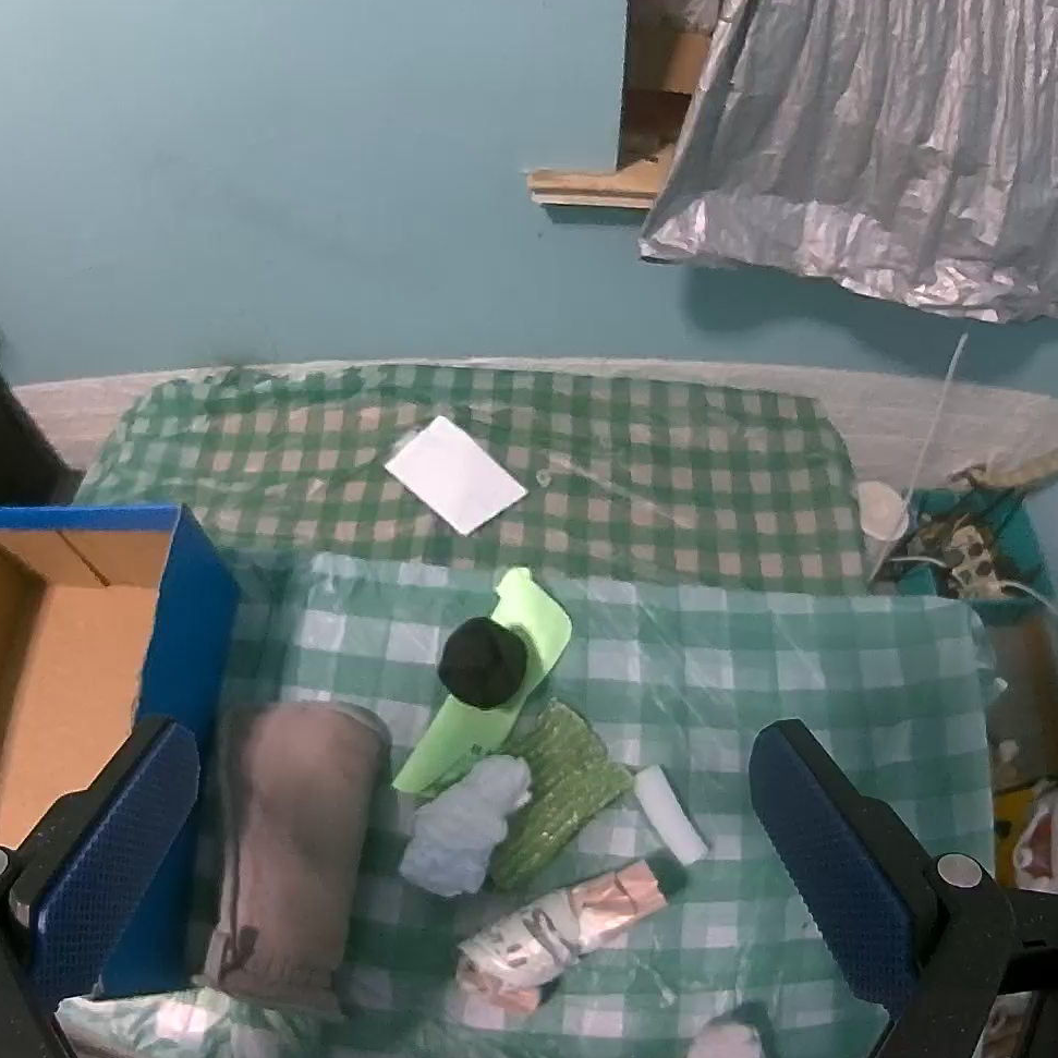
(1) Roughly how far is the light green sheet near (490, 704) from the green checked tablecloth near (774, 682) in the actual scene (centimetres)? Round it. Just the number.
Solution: 20
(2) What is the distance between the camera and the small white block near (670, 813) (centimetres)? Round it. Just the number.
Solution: 37
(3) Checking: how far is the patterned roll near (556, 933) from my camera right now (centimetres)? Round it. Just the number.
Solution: 30
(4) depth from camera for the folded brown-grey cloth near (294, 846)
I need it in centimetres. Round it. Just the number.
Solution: 35
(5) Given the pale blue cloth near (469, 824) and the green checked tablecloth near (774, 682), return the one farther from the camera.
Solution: green checked tablecloth
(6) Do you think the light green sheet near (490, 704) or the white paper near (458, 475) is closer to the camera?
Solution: light green sheet
